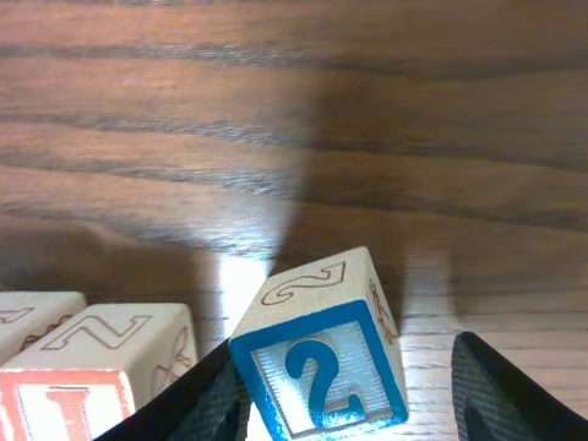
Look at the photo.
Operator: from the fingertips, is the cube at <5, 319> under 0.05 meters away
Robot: nope
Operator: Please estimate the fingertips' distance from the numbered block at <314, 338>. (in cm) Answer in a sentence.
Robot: The distance separating the numbered block at <314, 338> from the fingertips is 2.0 centimeters.
